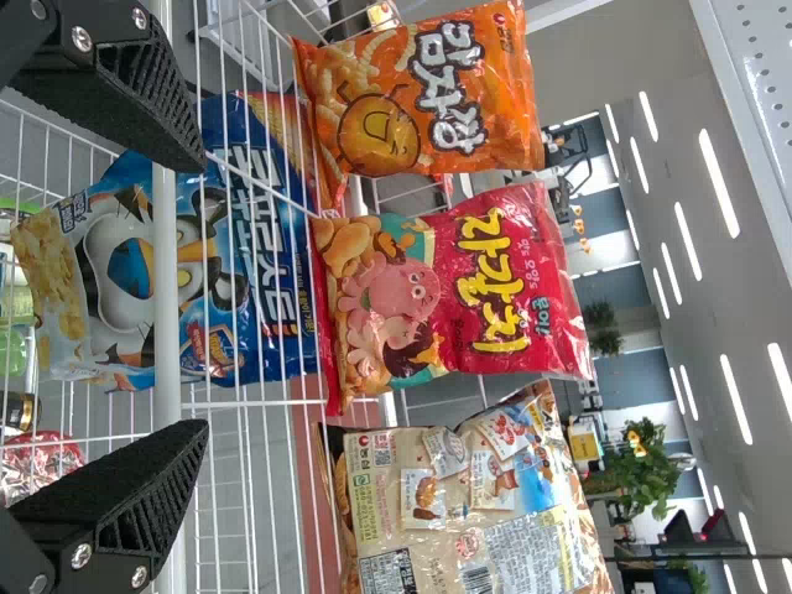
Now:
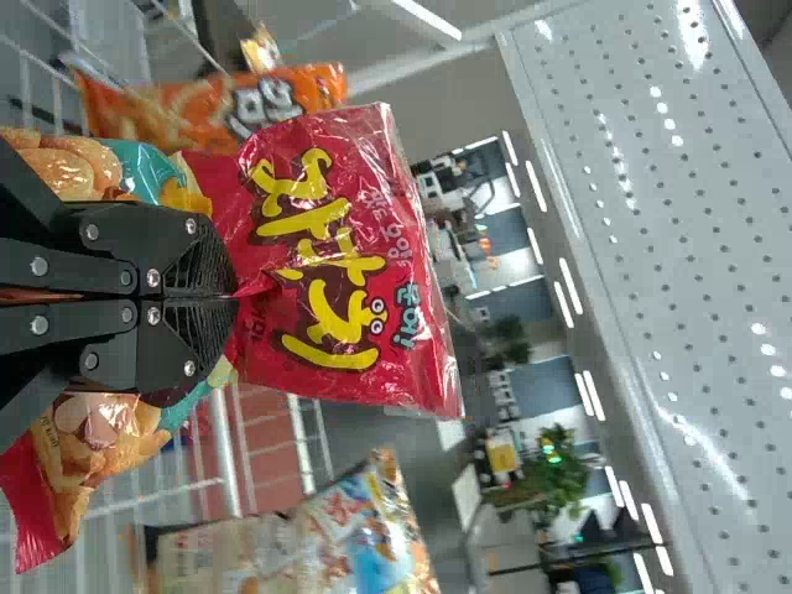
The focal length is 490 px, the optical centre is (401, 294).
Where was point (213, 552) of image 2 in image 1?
[391, 452]
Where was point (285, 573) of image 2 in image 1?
[459, 478]
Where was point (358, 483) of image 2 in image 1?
[519, 410]
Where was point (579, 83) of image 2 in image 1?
[779, 19]
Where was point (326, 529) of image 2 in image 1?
[494, 445]
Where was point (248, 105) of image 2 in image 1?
[426, 52]
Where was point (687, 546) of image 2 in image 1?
out of view
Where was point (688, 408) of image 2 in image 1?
out of view
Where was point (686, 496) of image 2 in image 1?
out of view
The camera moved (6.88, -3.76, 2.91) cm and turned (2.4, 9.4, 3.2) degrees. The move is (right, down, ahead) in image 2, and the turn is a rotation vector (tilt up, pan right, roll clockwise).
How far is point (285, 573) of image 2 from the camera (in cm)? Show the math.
Match in image 1: (459, 478)
Lens distortion: small
Without the rotation = (459, 478) rotated by (-2.4, -9.4, -3.2) degrees = (389, 499)
Shift in x = 389 - 285 = 104 px
Pixels from centre = 389 - 401 = -12 px
Depth = (focal length * move right - pixels from centre * move ahead) / shift = (490 * 6.88 - (-12) * 2.91) / 104 = (3371.2 - (-34.92)) / 104 = 3406.12 / 104 = 32.8 cm
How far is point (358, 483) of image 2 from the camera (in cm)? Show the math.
Match in image 1: (519, 410)
Lens distortion: small
Without the rotation = (519, 410) rotated by (-2.4, -9.4, -3.2) degrees = (444, 424)
Shift in x = 444 - 358 = 86 px
Pixels from centre = 444 - 401 = 43 px
Depth = (focal length * move right - pixels from centre * move ahead) / shift = (490 * 6.88 - 43 * 2.91) / 86 = (3371.2 - 125.13) / 86 = 3246.07 / 86 = 37.7 cm
